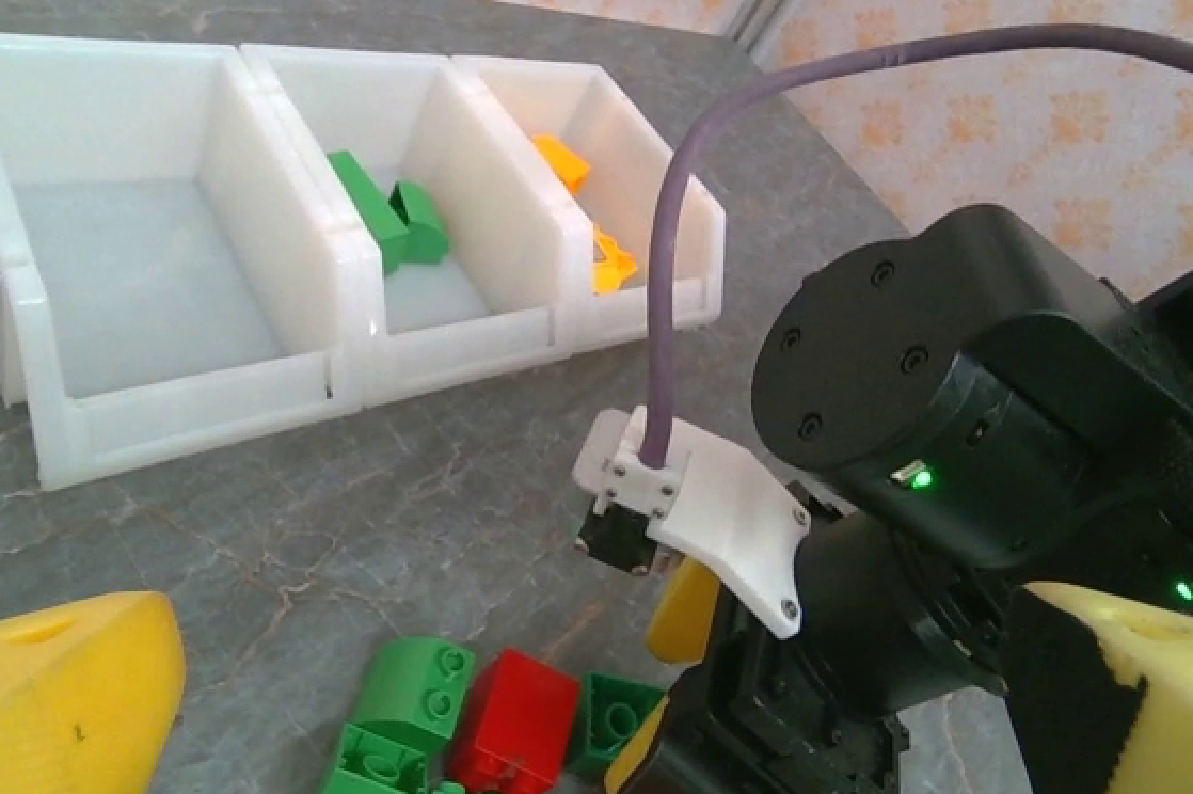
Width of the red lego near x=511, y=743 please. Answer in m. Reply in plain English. Approximately 0.038 m.
